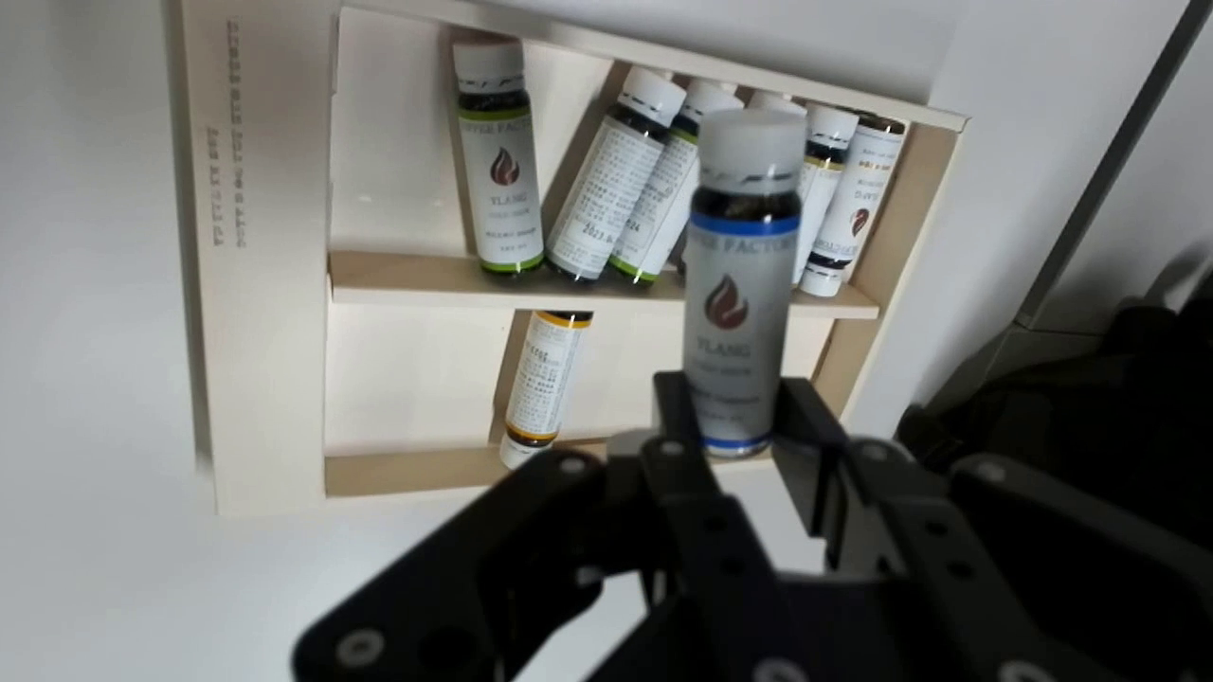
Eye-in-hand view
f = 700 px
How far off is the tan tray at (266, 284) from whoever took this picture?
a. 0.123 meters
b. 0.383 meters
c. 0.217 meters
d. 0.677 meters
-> c
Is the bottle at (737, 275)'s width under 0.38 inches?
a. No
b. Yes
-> a
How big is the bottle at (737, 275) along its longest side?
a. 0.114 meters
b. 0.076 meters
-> b
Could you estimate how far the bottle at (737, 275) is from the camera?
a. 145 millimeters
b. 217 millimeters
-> a
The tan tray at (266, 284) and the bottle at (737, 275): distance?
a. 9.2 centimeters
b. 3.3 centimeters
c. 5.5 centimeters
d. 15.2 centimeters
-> d
